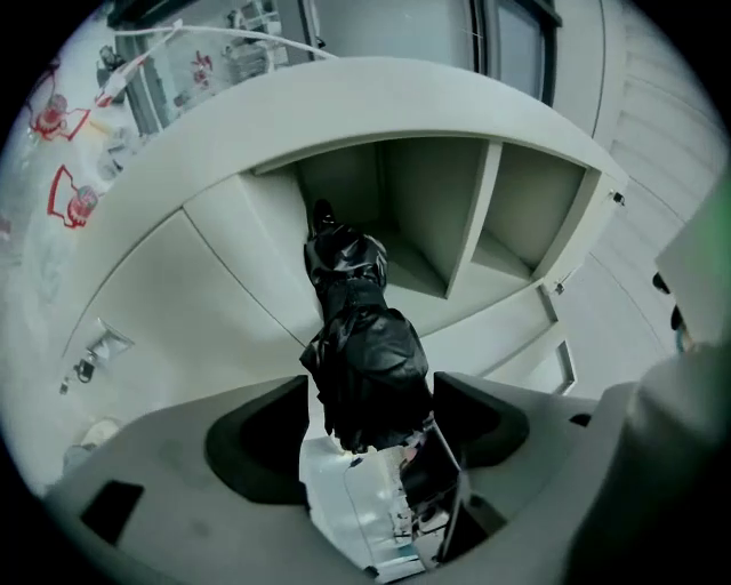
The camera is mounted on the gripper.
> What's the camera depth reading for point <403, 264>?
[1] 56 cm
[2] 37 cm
[2]
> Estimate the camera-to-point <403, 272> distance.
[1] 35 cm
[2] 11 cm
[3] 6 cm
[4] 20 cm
[1]
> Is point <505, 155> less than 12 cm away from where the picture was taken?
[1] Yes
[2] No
[2]
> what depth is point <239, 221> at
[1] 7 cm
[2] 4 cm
[1]
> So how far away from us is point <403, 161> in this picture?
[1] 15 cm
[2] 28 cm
[2]
